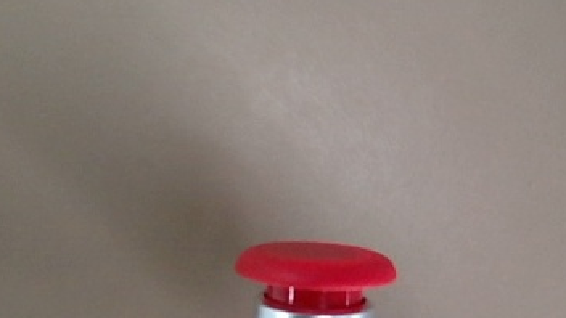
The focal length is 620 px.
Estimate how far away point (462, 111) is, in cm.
37.8
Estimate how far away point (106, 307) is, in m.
0.37
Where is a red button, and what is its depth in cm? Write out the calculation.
Position in the image: (314, 277)
Edge pixels: (245, 277), (394, 277)
Apparent size = 394 - 245 = 149 px
Physical size ≈ 3.6 cm
Distance from the camera = focal length × physical size / apparent size = 620 × 3.6 / 149 = 15.0 cm
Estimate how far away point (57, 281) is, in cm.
36.5
